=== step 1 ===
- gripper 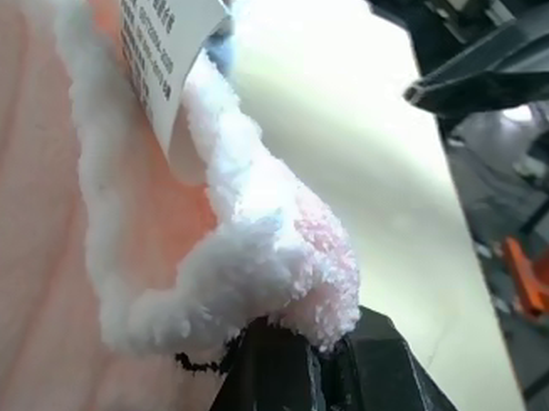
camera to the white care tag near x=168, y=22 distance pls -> 3.2 inches
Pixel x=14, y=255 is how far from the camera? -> 4.1 inches
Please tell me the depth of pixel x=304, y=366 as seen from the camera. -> 2.7 inches
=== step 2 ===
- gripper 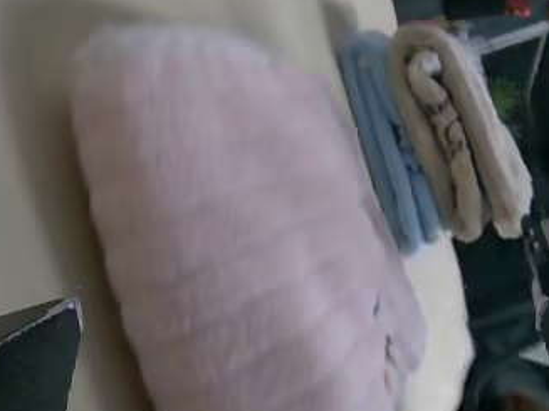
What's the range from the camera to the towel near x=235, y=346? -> 6.1 inches
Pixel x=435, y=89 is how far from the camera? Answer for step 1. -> 5.8 inches
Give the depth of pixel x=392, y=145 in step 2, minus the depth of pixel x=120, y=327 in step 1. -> 15.5 inches
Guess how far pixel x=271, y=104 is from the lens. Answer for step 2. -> 7.3 inches
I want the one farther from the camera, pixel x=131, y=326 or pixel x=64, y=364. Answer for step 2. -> Pixel x=131, y=326
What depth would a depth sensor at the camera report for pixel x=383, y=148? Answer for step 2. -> 18.5 inches
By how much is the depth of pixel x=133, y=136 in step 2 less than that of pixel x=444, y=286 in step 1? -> 6.0 inches
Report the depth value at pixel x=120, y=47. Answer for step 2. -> 6.1 inches
